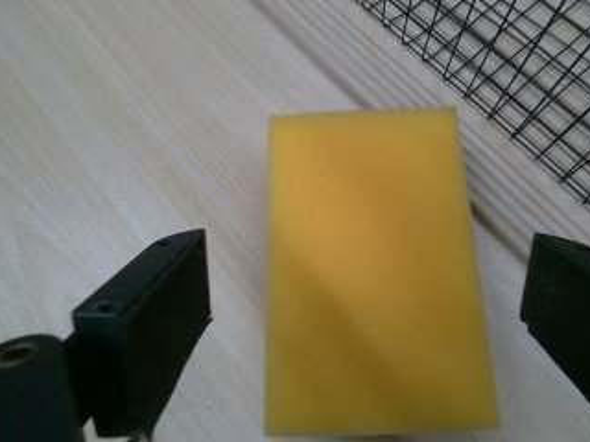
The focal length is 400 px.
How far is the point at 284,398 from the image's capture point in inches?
4.70

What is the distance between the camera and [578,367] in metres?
0.073

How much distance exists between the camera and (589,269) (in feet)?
0.232

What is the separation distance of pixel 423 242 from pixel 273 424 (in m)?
0.072

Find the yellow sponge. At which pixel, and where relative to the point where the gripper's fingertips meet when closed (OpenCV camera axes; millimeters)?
(380, 277), offset (10, 11, 14)

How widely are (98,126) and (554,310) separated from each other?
0.192 metres

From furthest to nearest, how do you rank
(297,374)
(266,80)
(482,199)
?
(266,80), (482,199), (297,374)

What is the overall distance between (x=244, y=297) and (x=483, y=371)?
9.0cm

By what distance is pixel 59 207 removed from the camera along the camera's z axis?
0.594 ft

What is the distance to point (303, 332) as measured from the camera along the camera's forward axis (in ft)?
0.406

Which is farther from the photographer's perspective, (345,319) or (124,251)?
(124,251)

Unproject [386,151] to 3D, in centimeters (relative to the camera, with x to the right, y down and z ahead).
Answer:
(3.1, -2.4, 13.6)

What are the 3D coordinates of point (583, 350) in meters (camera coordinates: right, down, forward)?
(0.055, 0.025, 0.072)

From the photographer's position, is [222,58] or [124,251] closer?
[124,251]

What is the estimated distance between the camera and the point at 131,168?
182 millimetres

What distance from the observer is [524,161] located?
16.0 centimetres

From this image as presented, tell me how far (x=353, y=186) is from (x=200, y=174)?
7.5 centimetres

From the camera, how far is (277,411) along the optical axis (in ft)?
0.389
